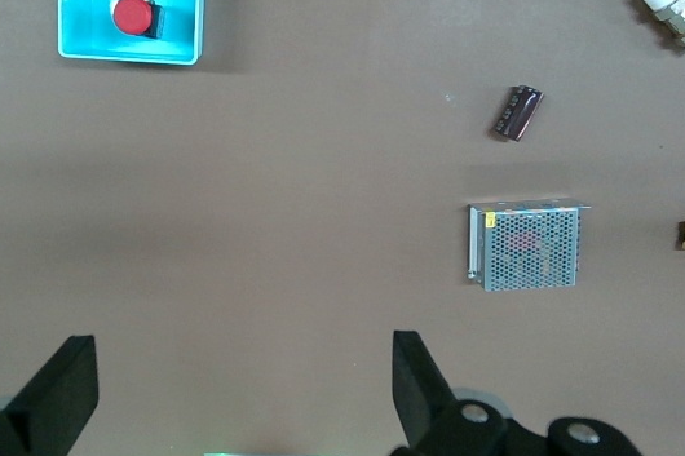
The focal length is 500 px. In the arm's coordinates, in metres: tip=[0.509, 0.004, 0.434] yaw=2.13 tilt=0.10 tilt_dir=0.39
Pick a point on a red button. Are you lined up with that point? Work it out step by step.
Red button: pixel (133, 10)
Going straight down, the gripper lands at: (276, 139)
Offset right in the picture ≈ -0.138 m
Offset up in the picture ≈ 0.144 m
Picture right, in the arm's axes = (cos(yaw), sin(yaw)) = (cos(2.13), sin(2.13)) = (-0.531, 0.848)
Picture up, in the arm's axes = (-sin(yaw), cos(yaw)) = (-0.848, -0.531)
Move = offset right · picture right + offset up · picture up = -0.138 · (-0.531, 0.848) + 0.144 · (-0.848, -0.531) = (-0.049, -0.193) m
Goal = tip + move = (0.509, 0.004) + (-0.049, -0.193) = (0.460, -0.189) m
Distance to move = √((-0.049)² + (-0.193)²) = 0.199 m
Lined up (within 0.02 m)? 0.199 ≥ 0.02, so no
